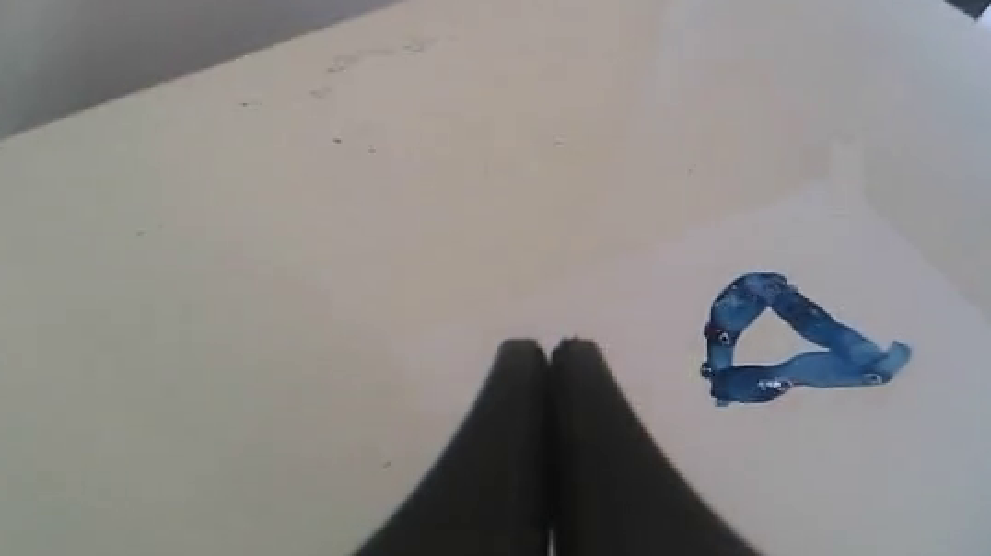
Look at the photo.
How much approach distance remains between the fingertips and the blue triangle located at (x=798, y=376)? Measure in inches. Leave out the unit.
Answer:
9.5
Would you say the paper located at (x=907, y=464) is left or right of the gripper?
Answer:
right
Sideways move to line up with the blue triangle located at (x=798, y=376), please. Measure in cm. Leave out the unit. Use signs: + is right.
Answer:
11.4
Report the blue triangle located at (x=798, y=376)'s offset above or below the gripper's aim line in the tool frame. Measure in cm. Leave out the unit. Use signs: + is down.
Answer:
15.5
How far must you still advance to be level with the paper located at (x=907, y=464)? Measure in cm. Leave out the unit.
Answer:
21.4
